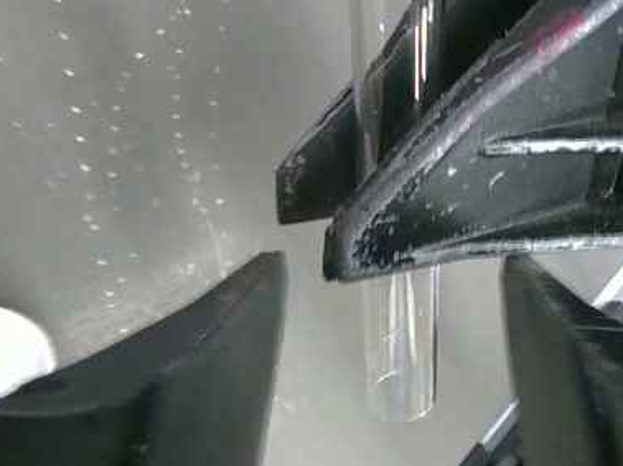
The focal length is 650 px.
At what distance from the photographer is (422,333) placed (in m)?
0.148

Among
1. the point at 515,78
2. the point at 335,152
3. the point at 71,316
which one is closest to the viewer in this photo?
the point at 515,78

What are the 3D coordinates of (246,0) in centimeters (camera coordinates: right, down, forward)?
(-3.2, -11.5, 31.7)

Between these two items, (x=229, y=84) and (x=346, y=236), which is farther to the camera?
(x=229, y=84)

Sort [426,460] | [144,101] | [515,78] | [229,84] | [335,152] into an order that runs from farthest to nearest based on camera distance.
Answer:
[426,460] > [229,84] > [144,101] > [335,152] > [515,78]

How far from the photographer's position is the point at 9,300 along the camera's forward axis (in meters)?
0.249

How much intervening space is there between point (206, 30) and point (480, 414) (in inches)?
10.41

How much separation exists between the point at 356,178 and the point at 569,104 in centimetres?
4.7

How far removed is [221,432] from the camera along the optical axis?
0.336ft

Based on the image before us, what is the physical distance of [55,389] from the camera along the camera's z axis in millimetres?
77

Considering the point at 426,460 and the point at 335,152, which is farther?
the point at 426,460

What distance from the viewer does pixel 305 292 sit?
0.321m

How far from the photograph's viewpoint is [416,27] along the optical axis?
113mm

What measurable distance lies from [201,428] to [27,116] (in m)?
0.203

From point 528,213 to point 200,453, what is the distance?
0.084 m

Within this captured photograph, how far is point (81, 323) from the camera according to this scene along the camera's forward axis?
263mm

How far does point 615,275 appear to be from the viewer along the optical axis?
48.1 cm

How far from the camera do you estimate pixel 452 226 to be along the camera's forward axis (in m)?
0.129

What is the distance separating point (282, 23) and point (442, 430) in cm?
23.8

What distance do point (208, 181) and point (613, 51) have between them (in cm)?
20.4

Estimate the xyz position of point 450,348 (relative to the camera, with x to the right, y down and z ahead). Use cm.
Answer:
(8.1, 6.7, 37.3)

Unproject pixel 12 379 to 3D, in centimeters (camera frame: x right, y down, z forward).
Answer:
(-10.2, 5.0, 23.8)

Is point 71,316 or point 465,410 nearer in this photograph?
point 71,316
